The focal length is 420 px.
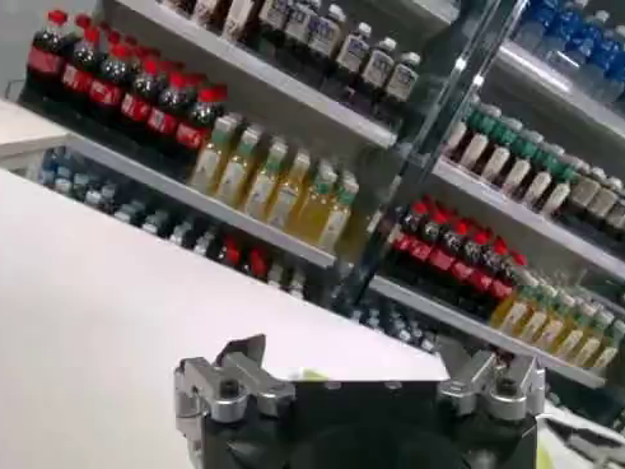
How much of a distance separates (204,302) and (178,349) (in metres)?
0.102

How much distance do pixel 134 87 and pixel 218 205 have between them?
34.0 centimetres

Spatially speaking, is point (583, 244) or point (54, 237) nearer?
point (54, 237)

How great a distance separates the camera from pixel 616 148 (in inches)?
51.22

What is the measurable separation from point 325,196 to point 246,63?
384 millimetres

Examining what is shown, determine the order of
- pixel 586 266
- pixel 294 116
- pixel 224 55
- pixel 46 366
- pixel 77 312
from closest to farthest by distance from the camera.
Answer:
pixel 46 366
pixel 77 312
pixel 224 55
pixel 294 116
pixel 586 266

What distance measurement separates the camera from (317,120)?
135.2 centimetres

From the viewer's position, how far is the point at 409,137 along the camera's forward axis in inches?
40.51

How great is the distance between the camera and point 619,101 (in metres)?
1.216

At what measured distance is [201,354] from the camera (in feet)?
1.328

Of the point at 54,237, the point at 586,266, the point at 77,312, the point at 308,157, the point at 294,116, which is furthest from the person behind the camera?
the point at 586,266

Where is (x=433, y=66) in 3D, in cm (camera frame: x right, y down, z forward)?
(30.9, -42.6, 106.2)

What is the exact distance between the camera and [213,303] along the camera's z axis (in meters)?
0.499

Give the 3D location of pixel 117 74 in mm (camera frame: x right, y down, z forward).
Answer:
(-460, -378, 1013)

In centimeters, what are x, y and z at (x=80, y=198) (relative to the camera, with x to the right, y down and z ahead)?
(-58.1, -9.1, 107.6)

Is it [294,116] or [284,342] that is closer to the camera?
[284,342]

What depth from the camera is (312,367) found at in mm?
478

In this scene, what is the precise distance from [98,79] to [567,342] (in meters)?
1.509

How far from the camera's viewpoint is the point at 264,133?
3.851 ft

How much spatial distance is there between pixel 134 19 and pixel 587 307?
1630 mm

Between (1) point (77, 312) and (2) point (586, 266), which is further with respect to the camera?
(2) point (586, 266)

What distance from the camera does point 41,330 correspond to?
338 millimetres

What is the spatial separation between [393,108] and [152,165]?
64.3cm
